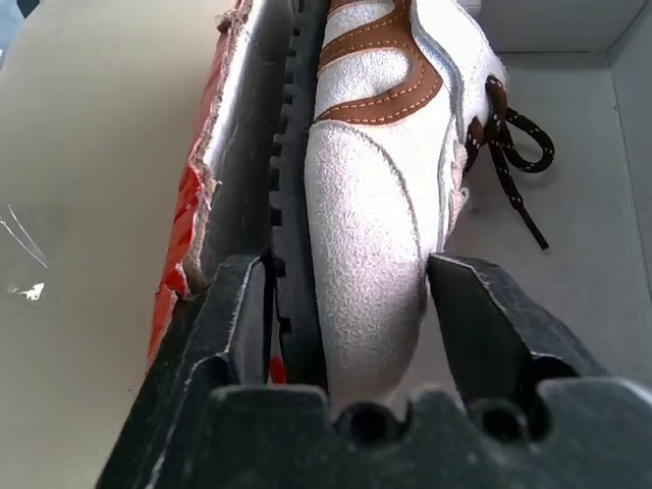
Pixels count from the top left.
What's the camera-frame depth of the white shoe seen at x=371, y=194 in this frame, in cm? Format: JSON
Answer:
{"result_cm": 9.2}
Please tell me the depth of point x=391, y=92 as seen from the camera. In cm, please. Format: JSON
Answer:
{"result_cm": 10.8}
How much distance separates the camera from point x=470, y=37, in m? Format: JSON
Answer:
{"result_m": 0.120}
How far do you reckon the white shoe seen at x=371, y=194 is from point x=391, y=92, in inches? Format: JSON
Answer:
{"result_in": 1.4}
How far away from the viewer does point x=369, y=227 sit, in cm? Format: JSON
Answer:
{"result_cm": 8.9}
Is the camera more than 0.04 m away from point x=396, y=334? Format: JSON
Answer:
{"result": true}
